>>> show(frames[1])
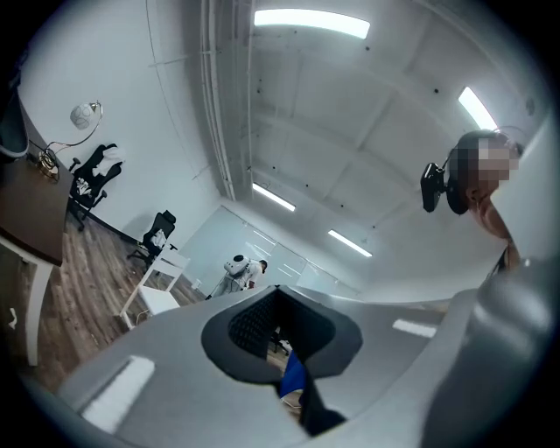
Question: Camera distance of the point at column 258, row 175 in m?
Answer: 3.88

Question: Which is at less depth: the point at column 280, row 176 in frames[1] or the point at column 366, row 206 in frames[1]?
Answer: point at column 366, row 206 in frames[1]

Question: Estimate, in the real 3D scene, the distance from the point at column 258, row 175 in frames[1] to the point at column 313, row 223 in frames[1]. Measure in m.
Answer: 2.34

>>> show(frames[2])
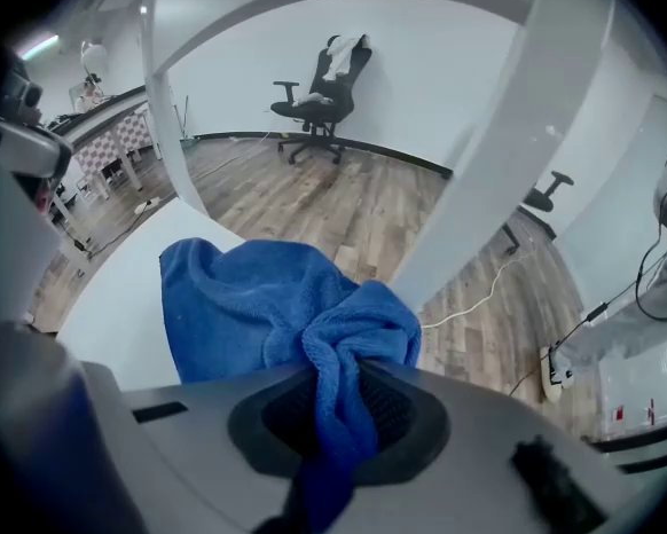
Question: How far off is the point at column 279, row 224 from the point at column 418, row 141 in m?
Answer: 1.63

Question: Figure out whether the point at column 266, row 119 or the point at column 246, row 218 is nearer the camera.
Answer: point at column 246, row 218

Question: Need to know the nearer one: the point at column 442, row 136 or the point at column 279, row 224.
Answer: point at column 279, row 224

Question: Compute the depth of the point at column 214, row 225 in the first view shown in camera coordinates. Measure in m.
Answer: 3.86

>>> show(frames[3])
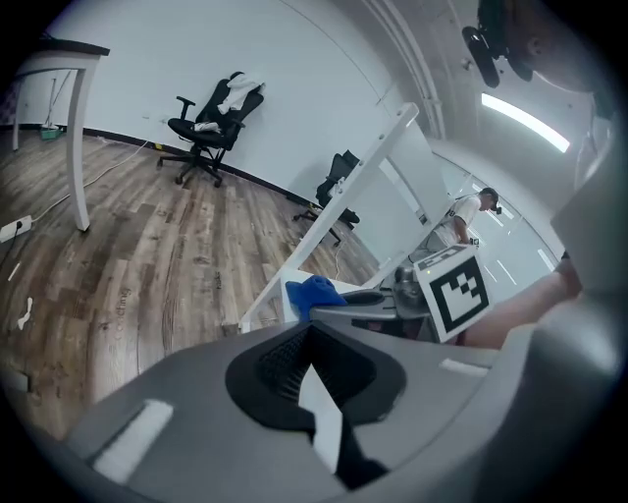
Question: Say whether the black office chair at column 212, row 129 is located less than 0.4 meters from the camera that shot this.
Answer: no

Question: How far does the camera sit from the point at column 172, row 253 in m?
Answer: 0.57

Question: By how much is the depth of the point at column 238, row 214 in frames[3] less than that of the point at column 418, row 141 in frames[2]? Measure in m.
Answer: 0.25

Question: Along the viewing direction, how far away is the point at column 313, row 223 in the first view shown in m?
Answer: 4.30

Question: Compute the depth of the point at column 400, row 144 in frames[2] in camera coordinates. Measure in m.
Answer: 1.49

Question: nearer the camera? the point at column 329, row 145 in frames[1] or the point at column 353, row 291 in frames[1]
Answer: point at column 329, row 145 in frames[1]

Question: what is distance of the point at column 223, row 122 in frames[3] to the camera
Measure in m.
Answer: 1.05

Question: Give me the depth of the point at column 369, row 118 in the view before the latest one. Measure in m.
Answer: 1.39

